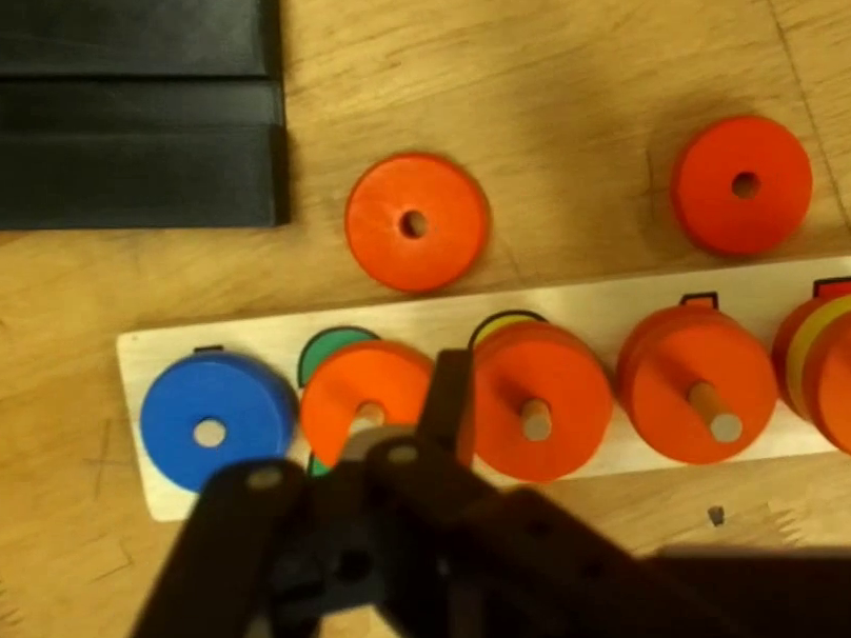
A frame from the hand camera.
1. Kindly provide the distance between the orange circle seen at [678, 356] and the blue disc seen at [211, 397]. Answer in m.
Around 0.118 m.
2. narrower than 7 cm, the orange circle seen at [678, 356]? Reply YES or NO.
YES.
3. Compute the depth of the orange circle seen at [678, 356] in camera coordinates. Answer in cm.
Around 19.0 cm.
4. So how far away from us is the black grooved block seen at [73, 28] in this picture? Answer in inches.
Around 7.4 in.
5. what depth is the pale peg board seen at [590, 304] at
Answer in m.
Around 0.205 m.
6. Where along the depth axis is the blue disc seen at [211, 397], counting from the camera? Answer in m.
Around 0.195 m.
